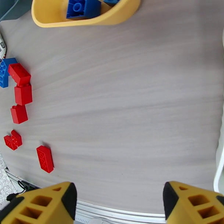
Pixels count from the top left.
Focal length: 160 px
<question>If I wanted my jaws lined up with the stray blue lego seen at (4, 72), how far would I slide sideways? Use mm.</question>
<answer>306mm left</answer>
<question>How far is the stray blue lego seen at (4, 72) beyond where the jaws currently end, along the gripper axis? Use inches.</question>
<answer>10.1in</answer>
